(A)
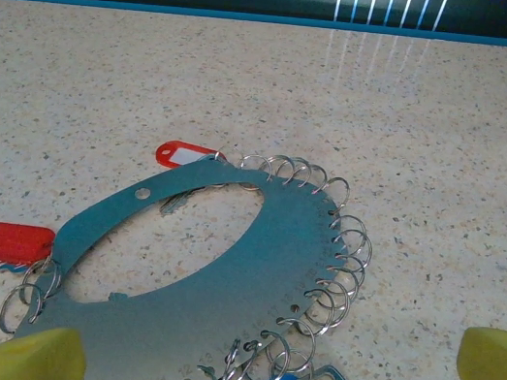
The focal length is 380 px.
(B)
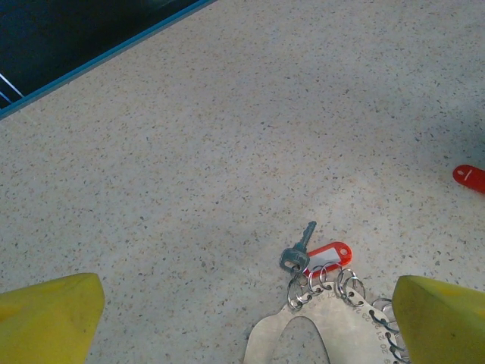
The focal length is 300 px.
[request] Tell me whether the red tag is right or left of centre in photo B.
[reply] right
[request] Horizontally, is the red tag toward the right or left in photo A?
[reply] left
